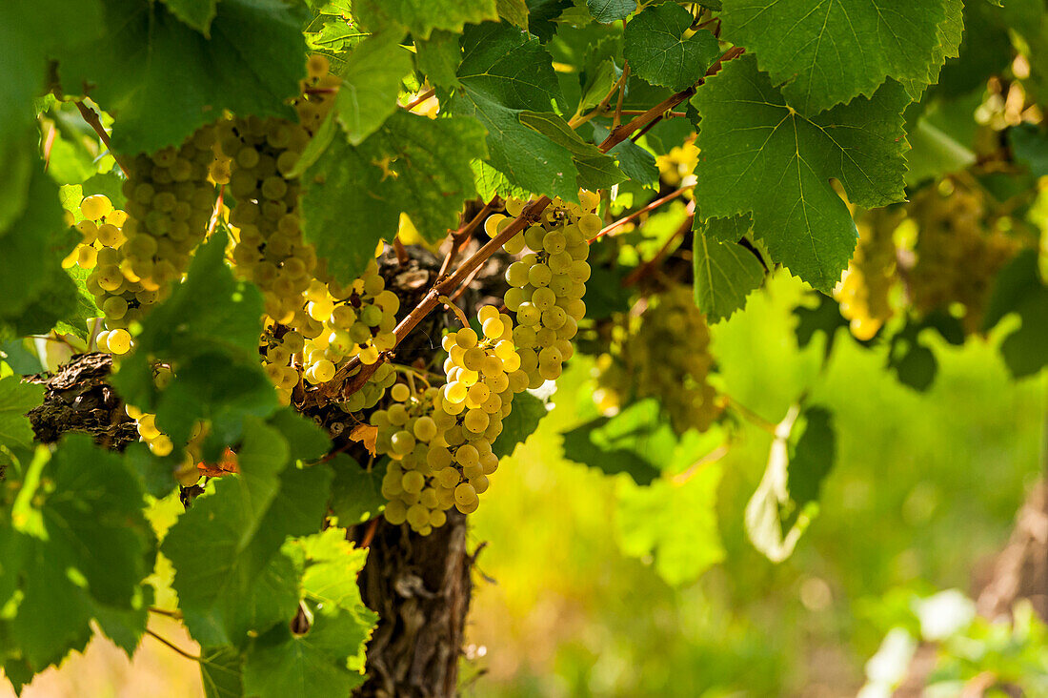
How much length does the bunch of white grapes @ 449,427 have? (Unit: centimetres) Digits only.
13.9

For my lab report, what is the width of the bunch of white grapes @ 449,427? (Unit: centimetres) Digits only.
7.3

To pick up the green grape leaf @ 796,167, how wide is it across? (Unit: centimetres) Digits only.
13.2

